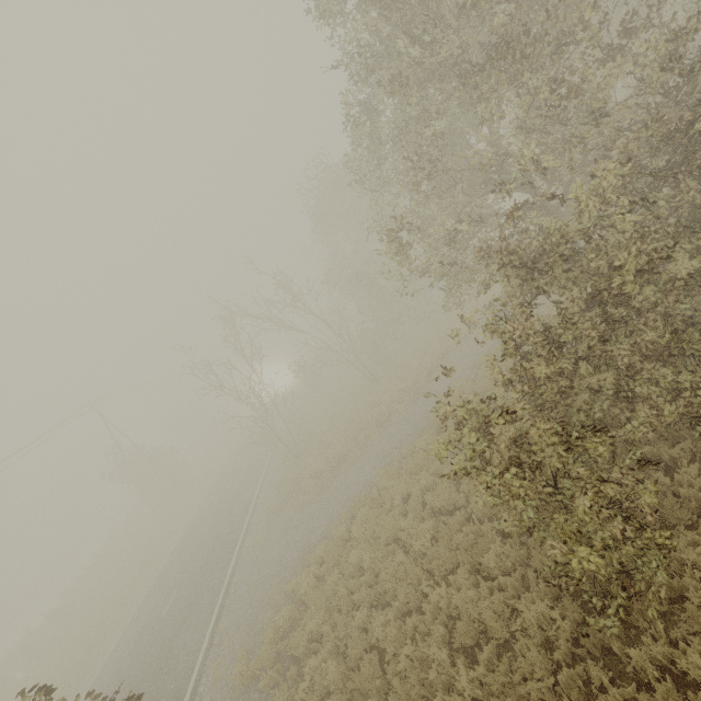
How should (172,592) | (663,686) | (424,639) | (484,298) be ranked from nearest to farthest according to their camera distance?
(663,686) < (424,639) < (172,592) < (484,298)

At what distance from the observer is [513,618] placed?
659 centimetres

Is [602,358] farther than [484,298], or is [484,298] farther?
[484,298]

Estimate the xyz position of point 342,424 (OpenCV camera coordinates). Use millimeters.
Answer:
(-490, 4413, 20922)

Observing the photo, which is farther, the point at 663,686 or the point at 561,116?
the point at 561,116

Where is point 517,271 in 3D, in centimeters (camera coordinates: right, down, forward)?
(329, -157, 691)

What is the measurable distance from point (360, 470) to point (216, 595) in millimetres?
7359

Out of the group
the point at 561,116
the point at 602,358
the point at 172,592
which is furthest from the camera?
the point at 172,592

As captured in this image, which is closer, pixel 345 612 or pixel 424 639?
pixel 424 639

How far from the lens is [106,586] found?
25312mm

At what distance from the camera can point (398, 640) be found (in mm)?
7484

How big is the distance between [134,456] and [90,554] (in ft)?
67.9

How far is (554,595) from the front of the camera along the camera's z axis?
6.44 metres

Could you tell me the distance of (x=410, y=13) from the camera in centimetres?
708

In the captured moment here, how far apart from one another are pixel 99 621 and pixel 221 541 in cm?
1027

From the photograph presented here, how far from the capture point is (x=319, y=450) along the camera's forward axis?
19172 millimetres

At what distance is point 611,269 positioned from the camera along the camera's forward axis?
5852mm

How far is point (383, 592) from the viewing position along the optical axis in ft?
28.5

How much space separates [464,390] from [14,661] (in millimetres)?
32095

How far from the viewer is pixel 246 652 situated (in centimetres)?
1013

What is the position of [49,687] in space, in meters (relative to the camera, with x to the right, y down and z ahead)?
(-4.12, 4.62, 4.81)
